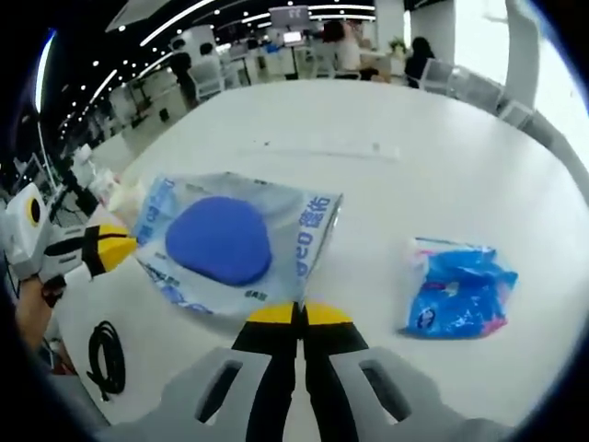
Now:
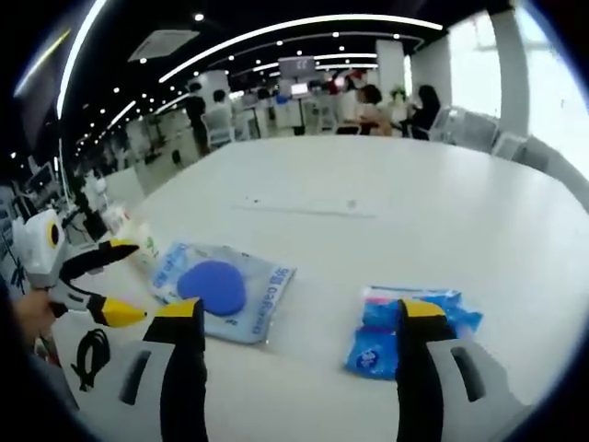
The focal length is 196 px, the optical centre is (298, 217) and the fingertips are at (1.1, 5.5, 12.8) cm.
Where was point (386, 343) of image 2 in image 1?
[441, 300]
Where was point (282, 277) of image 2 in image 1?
[321, 213]
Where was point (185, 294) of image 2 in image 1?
[179, 254]
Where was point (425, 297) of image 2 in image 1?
[466, 252]
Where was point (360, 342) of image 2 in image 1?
[418, 300]
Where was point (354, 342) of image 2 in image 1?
[411, 300]
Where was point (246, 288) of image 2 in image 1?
[269, 238]
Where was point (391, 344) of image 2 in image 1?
[445, 301]
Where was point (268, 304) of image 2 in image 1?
[301, 266]
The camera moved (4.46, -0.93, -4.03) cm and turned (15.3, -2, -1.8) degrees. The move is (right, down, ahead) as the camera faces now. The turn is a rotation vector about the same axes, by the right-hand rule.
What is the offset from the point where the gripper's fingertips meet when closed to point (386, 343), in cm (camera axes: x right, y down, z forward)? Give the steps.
Same point in image 1: (441, 300)
Lens distortion: too large to triangulate
Estimated depth ≈ 13.7 cm
Right of the camera ≈ 7.9 cm
Down from the camera ≈ 11.4 cm
From the fingertips = (right, down, depth) - fingertips = (7.9, 11.4, 13.7) - (1.1, 5.5, 12.8) = (6.8, 5.9, 0.9) cm
Between the fingers? no
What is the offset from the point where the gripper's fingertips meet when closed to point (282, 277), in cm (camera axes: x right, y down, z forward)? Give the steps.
Same point in image 1: (321, 213)
Lens distortion: small
Corrected for the turn = (321, 213) rotated by (-15.3, 2, 1.8) degrees = (328, 267)
Disparity in x = 328 - 282 = 46 px
Pixels from centre = 328 - 298 = 30 px
Depth = (focal length * move right - pixels from centre * move ahead) / disparity = (196 * 4.46 - 30 * (-4.03)) / 46 = (874.16 - (-120.9)) / 46 = 995.06 / 46 = 21.6 cm
Right of the camera ≈ -1.8 cm
Down from the camera ≈ 6.9 cm
From the fingertips = (right, down, depth) - fingertips = (-1.8, 6.9, 21.6) - (1.1, 5.5, 12.8) = (-2.9, 1.4, 8.8) cm
Between the fingers? no
